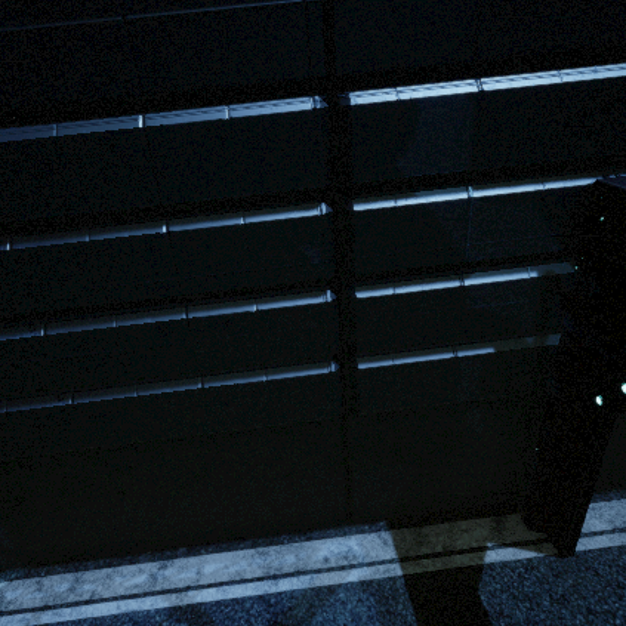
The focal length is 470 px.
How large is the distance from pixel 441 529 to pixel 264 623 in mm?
2867

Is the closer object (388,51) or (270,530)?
(388,51)

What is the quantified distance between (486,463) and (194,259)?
16.5 ft

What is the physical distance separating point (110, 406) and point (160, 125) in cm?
317

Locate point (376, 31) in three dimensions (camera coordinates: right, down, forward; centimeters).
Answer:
(54, -244, 422)

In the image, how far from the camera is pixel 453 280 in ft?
17.2

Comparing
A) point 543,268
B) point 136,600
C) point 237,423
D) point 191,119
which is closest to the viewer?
point 191,119

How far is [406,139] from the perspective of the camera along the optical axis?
4451 millimetres

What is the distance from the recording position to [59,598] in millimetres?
6337

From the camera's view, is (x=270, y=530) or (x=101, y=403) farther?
(x=270, y=530)

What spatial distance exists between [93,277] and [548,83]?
4616 mm

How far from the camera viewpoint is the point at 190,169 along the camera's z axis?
14.2 feet

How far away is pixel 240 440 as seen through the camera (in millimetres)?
6116

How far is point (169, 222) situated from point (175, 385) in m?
1.92

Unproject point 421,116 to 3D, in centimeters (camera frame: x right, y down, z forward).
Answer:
(96, -177, 438)

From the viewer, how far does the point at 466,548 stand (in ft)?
22.1

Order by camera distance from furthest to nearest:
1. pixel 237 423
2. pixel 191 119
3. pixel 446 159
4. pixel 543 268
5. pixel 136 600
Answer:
pixel 136 600, pixel 237 423, pixel 543 268, pixel 446 159, pixel 191 119

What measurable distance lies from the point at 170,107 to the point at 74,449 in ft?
13.4

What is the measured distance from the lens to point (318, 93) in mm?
4548

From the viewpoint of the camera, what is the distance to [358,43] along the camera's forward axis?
424 cm

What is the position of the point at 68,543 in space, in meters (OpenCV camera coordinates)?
(-3.56, 3.35, 6.61)

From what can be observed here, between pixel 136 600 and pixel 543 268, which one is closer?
pixel 543 268

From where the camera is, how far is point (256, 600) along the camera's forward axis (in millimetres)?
6201
